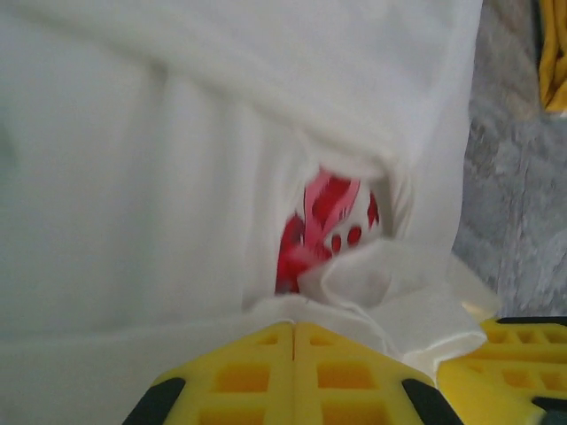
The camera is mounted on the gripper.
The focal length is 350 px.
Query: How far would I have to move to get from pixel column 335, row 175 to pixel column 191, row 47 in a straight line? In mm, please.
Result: approx 86 mm
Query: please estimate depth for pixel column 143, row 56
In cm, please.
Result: Around 12.5 cm.
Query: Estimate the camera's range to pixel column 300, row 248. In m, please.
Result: About 0.164 m.
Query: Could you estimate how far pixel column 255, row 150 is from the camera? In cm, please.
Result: The depth is 15.3 cm.
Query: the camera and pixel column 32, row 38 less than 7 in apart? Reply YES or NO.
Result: YES
